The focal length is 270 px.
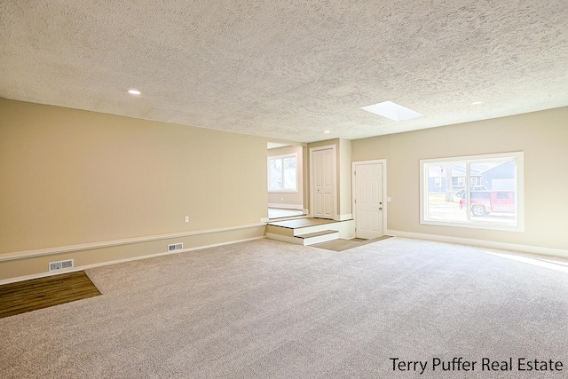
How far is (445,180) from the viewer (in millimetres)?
6352

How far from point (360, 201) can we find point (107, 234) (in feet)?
20.1

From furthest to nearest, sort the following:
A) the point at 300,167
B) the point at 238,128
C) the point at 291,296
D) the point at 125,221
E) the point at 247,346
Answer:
1. the point at 300,167
2. the point at 238,128
3. the point at 125,221
4. the point at 291,296
5. the point at 247,346

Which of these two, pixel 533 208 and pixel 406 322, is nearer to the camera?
pixel 406 322

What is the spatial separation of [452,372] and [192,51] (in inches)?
136

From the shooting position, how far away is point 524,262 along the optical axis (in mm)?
4566

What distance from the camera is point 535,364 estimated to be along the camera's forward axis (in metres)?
2.03

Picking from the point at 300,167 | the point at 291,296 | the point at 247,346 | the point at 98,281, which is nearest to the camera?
the point at 247,346

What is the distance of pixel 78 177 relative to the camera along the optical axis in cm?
457

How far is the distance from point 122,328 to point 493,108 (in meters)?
6.28

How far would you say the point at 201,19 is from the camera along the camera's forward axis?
2.15 meters

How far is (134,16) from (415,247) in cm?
595

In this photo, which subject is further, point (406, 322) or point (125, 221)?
point (125, 221)

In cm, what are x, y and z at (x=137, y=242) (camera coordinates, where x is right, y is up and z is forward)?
(-271, -98, 503)

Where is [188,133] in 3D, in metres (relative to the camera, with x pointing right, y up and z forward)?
(-2.06, 1.20, 5.87)

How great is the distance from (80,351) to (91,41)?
2.68 m

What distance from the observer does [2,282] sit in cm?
386

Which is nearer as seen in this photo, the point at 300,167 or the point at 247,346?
the point at 247,346

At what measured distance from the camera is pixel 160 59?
2818 mm

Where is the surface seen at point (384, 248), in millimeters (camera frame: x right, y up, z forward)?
(2088, -1233, 5648)

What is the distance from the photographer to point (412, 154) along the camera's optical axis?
6.73 metres

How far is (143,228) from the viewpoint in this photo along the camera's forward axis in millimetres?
5258

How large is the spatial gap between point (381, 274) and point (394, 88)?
8.79 feet
